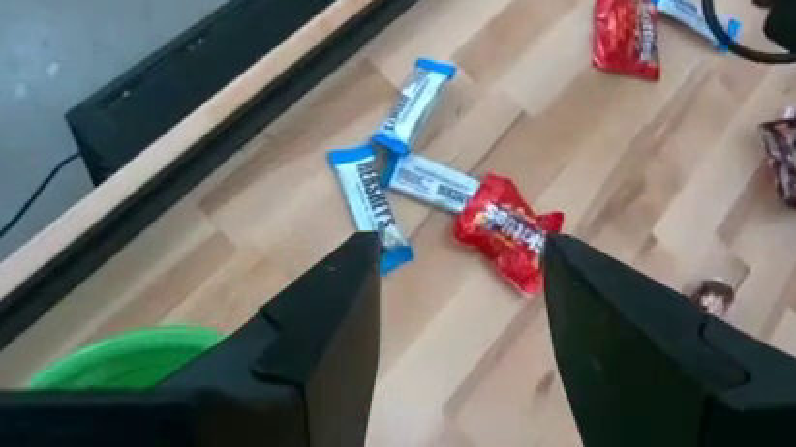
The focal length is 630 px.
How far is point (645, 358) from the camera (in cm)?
7.0
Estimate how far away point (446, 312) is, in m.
0.452
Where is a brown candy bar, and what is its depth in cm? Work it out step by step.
Pixel: (775, 138)
Edge pixels: (772, 123), (794, 208)
Apparent size = sqrt((794 - 772)**2 + (208 - 123)**2) = 88 px
Real size ~ 7.6 cm
Depth = focal length * real size / apparent size = 630 * 7.6 / 88 = 54.4 cm
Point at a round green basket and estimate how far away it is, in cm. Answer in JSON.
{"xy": [134, 358], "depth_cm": 28.6}
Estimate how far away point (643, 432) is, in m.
0.072
